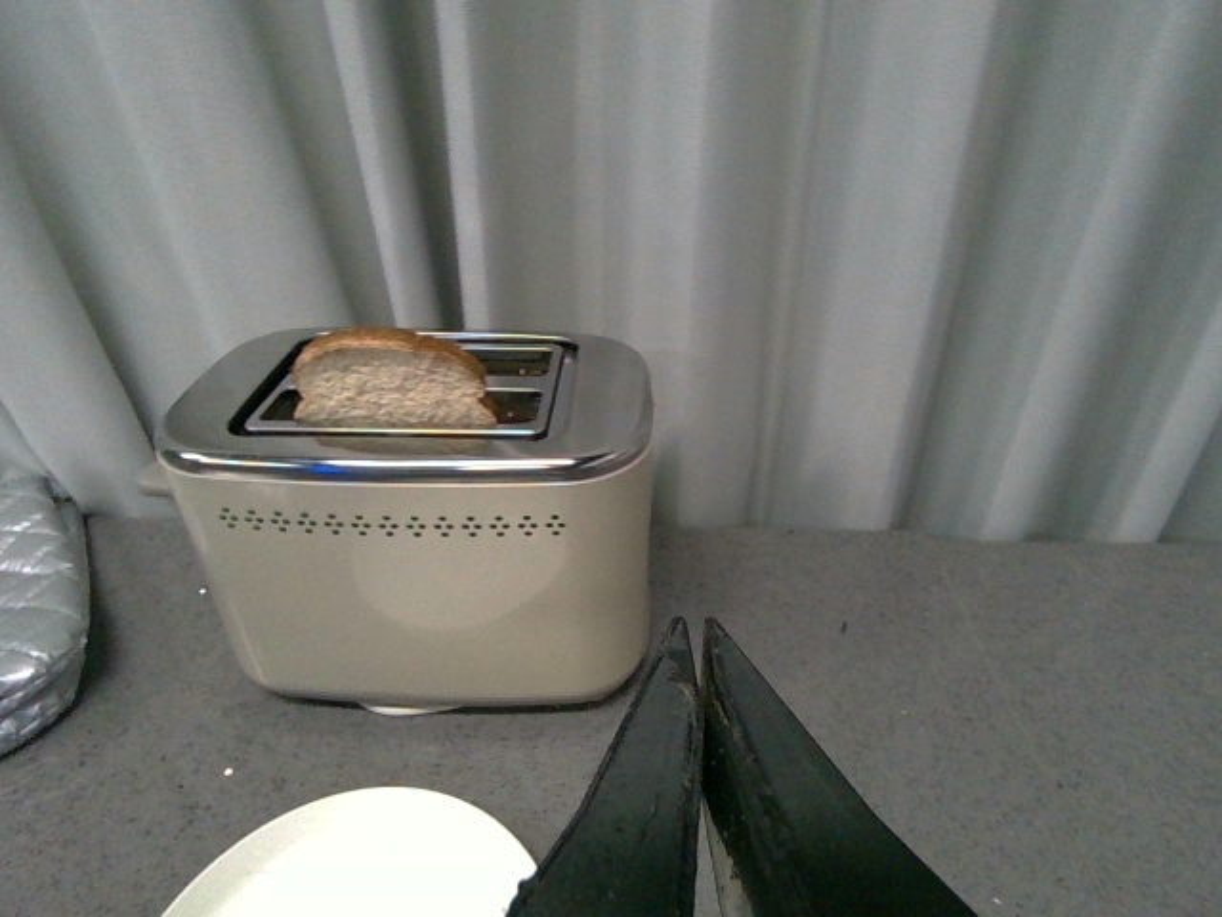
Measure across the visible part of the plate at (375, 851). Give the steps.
True span ~ 14.4 cm
Edges: (226, 852), (527, 852)
Apparent span = 527 - 226 = 301 px
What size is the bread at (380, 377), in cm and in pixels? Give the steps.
True span ~ 9.3 cm
Edges: (292, 376), (483, 379)
Apparent span = sqrt((483 - 292)**2 + (379 - 376)**2) = 191 px
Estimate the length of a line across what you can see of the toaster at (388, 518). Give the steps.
True span ~ 23.5 cm
Edges: (182, 515), (648, 524)
Apparent span = sqrt((648 - 182)**2 + (524 - 515)**2) = 466 px
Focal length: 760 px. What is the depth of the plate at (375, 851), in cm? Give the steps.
Depth = focal length * true span / apparent span = 760 * 14.4 / 301 = 36.4 cm
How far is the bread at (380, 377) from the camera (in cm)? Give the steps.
Depth = focal length * true span / apparent span = 760 * 9.3 / 191 = 37.0 cm
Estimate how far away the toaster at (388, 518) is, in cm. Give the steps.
Depth = focal length * true span / apparent span = 760 * 23.5 / 466 = 38.3 cm
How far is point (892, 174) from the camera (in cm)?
47.3
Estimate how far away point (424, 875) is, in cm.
36.9
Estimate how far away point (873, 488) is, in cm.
59.0
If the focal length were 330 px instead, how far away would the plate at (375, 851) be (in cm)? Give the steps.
Depth = focal length * true span / apparent span = 330 * 14.4 / 301 = 15.8 cm
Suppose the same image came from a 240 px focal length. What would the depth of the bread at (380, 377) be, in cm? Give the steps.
Depth = focal length * true span / apparent span = 240 * 9.3 / 191 = 11.7 cm
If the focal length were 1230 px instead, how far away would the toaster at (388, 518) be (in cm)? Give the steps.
Depth = focal length * true span / apparent span = 1230 * 23.5 / 466 = 62.0 cm
